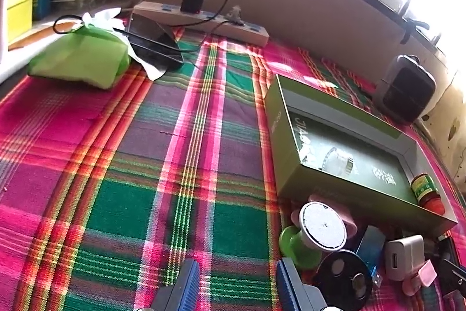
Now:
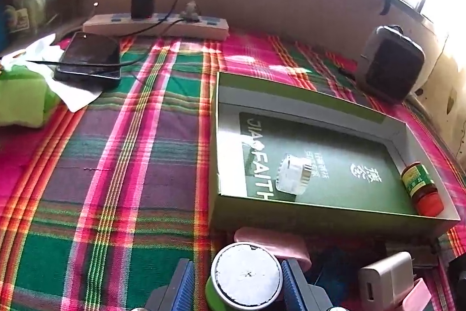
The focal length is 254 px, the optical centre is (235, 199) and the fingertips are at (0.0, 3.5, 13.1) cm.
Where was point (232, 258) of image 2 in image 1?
[313, 211]
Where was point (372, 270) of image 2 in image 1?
[398, 243]
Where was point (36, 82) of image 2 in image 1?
[115, 45]
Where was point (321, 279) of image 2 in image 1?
[362, 245]
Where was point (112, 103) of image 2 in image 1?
[177, 82]
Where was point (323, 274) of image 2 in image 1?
[363, 241]
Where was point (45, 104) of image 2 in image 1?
[119, 68]
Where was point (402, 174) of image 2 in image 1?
[411, 182]
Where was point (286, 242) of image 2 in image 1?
[341, 210]
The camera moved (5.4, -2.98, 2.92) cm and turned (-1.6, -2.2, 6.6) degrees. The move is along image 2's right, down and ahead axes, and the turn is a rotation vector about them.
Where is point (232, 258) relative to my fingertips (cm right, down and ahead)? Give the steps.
Same point in image 1: (313, 211)
Lens distortion: small
With the camera's turn undone = (313, 211) rotated by (1.6, 2.2, -6.6) degrees = (324, 194)
Disparity in x = 324 - 232 = 92 px
Pixels from centre = 324 - 235 = 89 px
Depth = (focal length * move right - pixels from centre * move ahead) / disparity = (254 * 5.4 - 89 * 2.92) / 92 = (1371.6 - 259.88) / 92 = 1111.72 / 92 = 12.1 cm
Right of the camera = (x - centre x) * depth / focal length = (232 - 235) * 12.1 / 254 = -0.1 cm
Down from the camera = (y - centre y) * depth / focal length = (258 - 199) * 12.1 / 254 = 2.8 cm
Offset = (right, down, depth) - fingertips = (-0.1, 2.8, 12.1) - (0.0, 3.5, 13.1) = (-0.1, -0.7, -1.0) cm
Between the fingers? yes
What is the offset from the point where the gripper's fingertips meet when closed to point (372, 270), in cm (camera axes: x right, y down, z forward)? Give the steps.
Same point in image 1: (398, 243)
Lens distortion: too large to triangulate
Estimated depth ≈ 13.7 cm
Right of the camera ≈ 8.5 cm
Down from the camera ≈ 4.4 cm
Offset = (right, down, depth) - fingertips = (8.5, 4.4, 13.7) - (0.0, 3.5, 13.1) = (8.5, 0.9, 0.6) cm
Between the fingers? no
